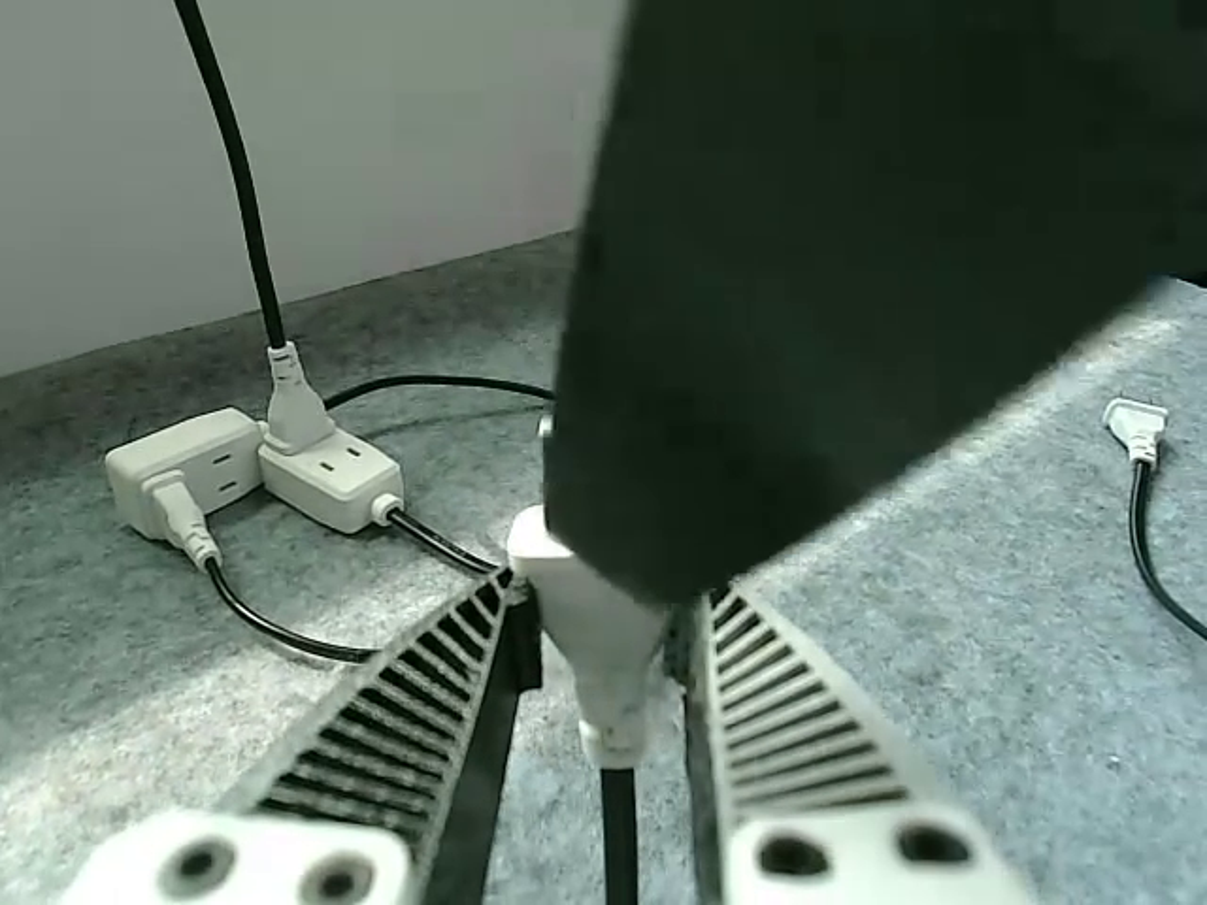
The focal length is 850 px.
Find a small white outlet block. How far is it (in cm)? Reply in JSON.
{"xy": [332, 481], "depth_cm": 29.0}
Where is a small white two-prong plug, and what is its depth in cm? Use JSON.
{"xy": [1138, 423], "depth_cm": 36.6}
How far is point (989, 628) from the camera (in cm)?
27.0
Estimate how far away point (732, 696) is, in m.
0.10
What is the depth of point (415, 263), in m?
0.50
